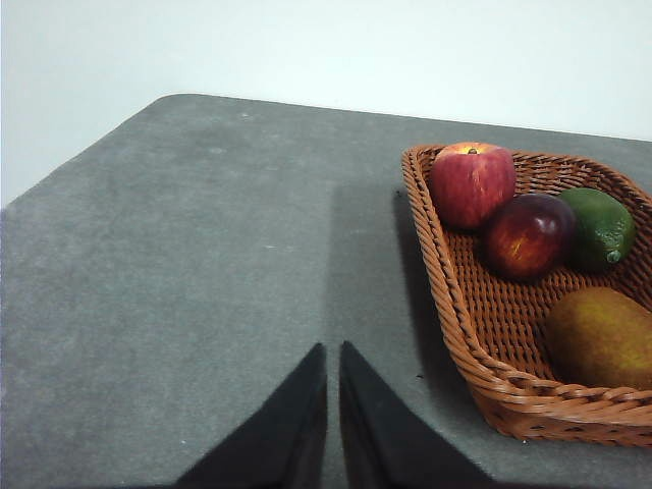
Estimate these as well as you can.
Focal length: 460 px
Q: Which one is farther, camera-wise: the red apple at (472, 183) or the spot at (359, 32)? Return JSON.
A: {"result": "spot at (359, 32)"}
Q: Which one is farther, camera-wise: the yellow-brown fruit at (601, 335) or the green fruit at (601, 228)? Return JSON.
A: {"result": "green fruit"}
Q: Which one is farther, camera-wise: the dark purple-red fruit at (527, 236) or the spot at (218, 355)? Return JSON.
A: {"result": "dark purple-red fruit at (527, 236)"}
